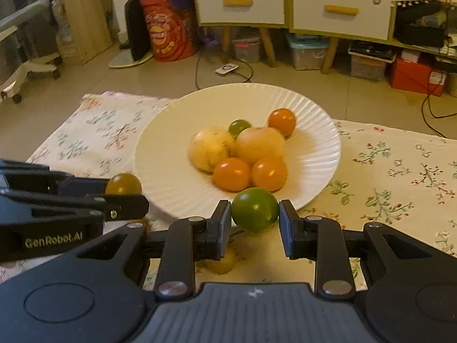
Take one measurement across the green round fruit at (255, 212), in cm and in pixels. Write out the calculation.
Physical size ≈ 2.5 cm
Edges: (245, 189), (264, 230)
Size in pixels = sqrt((264 - 245)^2 + (230 - 189)^2) = 45 px
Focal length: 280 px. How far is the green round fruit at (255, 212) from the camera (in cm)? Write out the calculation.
Depth = focal length * physical size / size in pixels = 280 * 2.5 / 45 = 15.6 cm
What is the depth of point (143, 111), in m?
0.40
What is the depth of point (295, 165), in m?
0.28
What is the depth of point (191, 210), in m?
0.22
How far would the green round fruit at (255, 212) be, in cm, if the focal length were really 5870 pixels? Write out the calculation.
Depth = focal length * physical size / size in pixels = 5870 * 2.5 / 45 = 326.1 cm
